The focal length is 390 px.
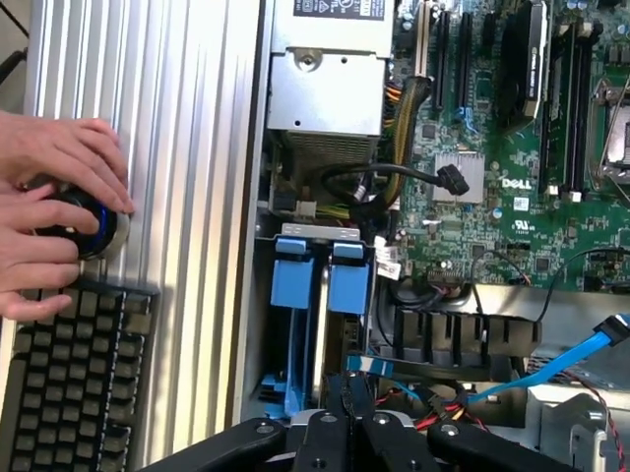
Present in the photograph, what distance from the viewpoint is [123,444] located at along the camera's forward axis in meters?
0.347

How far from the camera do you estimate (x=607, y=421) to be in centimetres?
20.8

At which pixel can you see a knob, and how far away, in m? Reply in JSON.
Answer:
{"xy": [106, 234], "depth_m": 0.360}

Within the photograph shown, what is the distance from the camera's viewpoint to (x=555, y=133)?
0.330 m

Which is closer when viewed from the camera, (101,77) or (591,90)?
(591,90)

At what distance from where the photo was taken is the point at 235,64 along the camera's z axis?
1.271 ft

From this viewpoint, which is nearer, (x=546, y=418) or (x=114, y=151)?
(x=546, y=418)

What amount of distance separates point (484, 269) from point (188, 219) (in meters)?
0.285

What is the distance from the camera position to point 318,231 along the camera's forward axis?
218 mm

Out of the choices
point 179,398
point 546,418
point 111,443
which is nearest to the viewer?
point 546,418

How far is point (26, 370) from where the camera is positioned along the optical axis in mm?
351

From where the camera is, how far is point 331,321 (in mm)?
223

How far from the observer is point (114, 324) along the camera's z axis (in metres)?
0.348

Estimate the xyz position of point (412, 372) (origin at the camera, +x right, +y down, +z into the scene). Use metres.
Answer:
(0.054, 0.072, 0.212)

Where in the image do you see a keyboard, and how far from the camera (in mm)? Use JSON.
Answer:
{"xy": [69, 374], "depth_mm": 350}

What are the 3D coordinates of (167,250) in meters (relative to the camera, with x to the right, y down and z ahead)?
(-0.146, 0.010, 0.384)

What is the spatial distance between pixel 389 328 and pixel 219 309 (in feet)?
0.542

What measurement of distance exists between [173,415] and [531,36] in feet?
1.478

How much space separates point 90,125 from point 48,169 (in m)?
0.067
